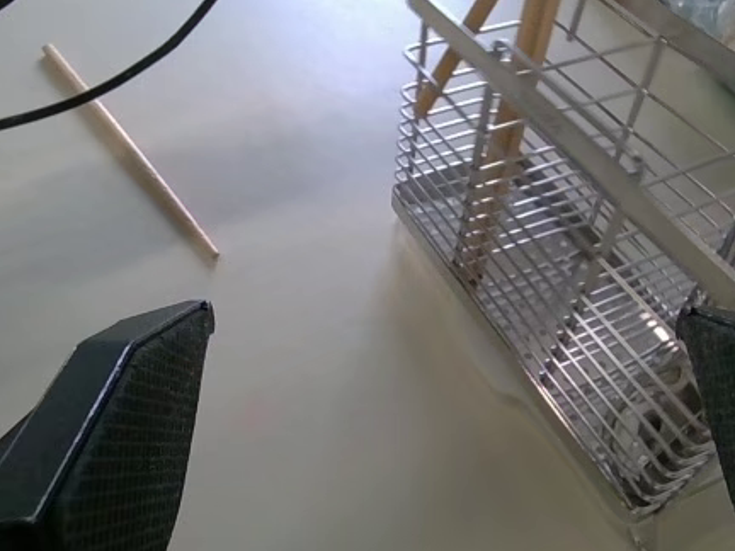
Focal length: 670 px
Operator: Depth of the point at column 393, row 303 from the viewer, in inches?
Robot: 13.2 in
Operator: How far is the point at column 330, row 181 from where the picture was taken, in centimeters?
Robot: 39.4 cm
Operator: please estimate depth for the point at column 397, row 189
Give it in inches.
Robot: 14.7 in
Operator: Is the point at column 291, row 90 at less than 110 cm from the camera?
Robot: yes
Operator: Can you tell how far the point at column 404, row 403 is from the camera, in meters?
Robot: 0.295 m
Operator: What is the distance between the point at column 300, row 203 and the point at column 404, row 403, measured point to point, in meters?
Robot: 0.138 m
